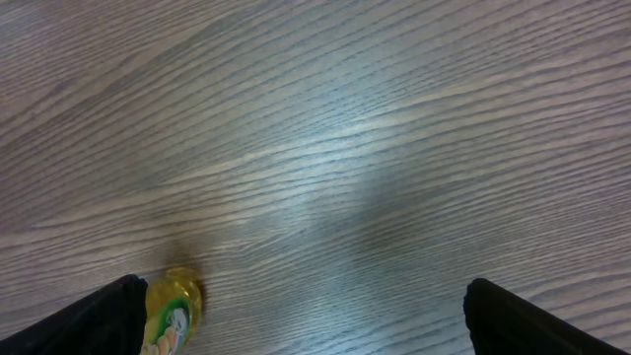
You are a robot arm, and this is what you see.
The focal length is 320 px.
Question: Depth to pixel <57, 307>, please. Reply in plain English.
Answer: The depth is 0.300 m.

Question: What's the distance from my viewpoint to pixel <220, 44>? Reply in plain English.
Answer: It's about 0.274 m away.

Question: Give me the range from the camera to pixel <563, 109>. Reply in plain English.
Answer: 0.238 m or so.

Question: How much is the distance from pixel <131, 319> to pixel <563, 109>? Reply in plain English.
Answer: Close to 0.295 m.

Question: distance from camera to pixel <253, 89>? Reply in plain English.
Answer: Somewhere near 0.271 m.

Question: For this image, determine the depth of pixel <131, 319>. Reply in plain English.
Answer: Pixel <131, 319> sits about 0.087 m away.

